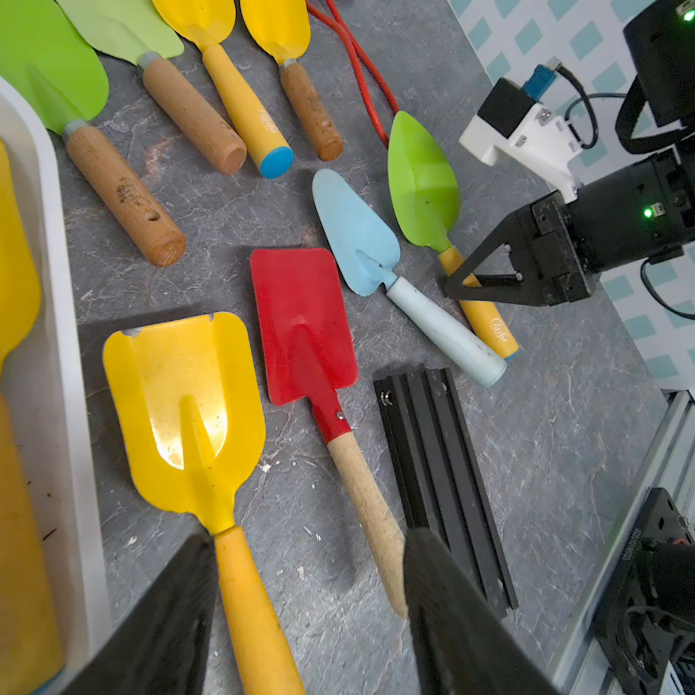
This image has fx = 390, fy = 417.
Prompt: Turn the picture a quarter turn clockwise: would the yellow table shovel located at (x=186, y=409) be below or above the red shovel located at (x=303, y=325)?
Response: Above

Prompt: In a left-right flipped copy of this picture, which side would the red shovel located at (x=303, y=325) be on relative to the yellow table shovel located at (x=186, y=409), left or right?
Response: Left

